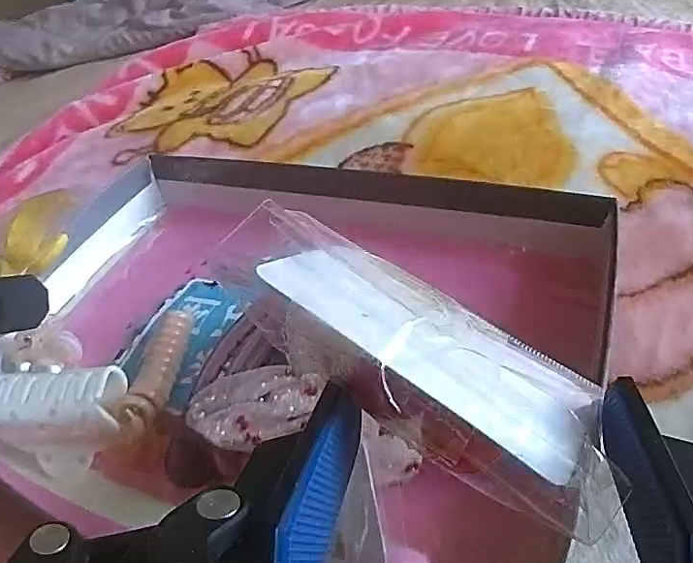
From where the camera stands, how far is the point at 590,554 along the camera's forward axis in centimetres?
17.5

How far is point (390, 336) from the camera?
109 millimetres

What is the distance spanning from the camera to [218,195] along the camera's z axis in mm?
376

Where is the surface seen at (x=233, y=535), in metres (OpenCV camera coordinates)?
(-0.017, 0.035, 0.076)

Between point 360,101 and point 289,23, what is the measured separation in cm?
23.9

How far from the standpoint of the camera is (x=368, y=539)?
0.153m

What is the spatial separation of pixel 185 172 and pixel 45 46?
29.33 inches

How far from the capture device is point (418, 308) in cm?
11.6

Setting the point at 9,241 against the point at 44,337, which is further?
the point at 44,337

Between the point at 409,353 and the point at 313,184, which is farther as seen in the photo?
the point at 313,184

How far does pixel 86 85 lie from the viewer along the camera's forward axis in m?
0.762

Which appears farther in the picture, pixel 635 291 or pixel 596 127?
pixel 596 127

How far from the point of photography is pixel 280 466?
0.297ft

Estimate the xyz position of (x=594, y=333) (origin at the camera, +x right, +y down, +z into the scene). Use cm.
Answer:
(11.0, 2.4, 24.9)

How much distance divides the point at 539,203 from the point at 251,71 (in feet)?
1.320

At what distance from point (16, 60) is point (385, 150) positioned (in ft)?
2.773

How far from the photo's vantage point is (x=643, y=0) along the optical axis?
68.4 cm
